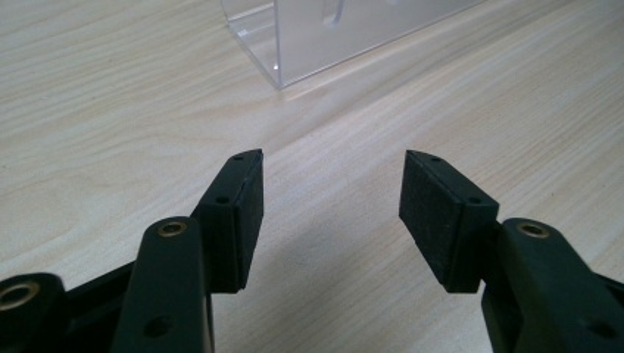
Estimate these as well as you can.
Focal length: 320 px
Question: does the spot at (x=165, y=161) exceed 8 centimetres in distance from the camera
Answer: Yes.

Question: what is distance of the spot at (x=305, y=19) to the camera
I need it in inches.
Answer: Somewhere near 5.5 inches.

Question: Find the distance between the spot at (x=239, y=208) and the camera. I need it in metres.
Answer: It's 0.074 metres away.

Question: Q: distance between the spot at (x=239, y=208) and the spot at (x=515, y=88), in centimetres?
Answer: Somewhere around 17.3 centimetres.

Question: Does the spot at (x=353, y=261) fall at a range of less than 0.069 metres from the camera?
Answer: No.

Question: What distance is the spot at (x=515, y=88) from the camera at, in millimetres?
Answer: Estimated at 175 millimetres.

